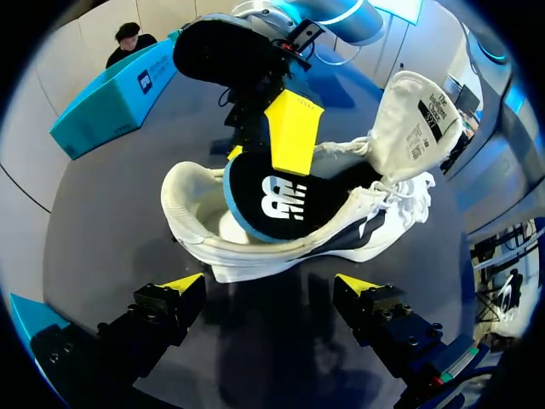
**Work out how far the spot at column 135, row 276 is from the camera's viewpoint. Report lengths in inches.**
6.5 in.

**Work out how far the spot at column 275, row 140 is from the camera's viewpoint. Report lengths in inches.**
3.5 in.

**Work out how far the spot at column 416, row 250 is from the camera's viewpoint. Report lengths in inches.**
7.3 in.

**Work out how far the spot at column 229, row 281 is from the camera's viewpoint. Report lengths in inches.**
6.6 in.

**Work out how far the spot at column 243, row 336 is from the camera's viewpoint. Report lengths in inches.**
5.8 in.

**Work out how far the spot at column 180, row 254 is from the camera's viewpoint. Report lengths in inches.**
7.2 in.

